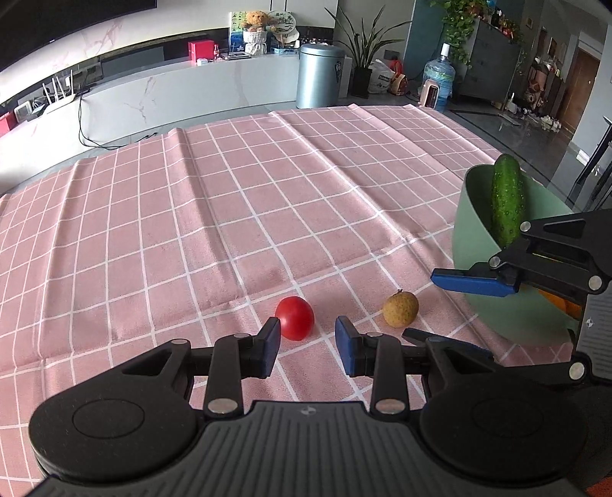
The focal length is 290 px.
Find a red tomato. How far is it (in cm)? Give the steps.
Position in the image: (296, 314)
Edges: (288, 297), (302, 339)
Size in pixels = sqrt((302 - 288)^2 + (339 - 297)^2) = 44 px
Physical size: about 3.0 cm
Depth = focal length * physical size / size in pixels = 290 * 3.0 / 44 = 19.8 cm
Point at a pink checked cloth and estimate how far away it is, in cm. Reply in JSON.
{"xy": [181, 233], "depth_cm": 24.9}
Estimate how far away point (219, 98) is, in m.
1.37
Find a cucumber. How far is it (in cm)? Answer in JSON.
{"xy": [507, 189], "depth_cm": 21.3}
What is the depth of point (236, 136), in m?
0.38
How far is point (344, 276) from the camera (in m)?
0.23
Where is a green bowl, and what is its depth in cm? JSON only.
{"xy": [523, 318], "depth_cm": 15.3}
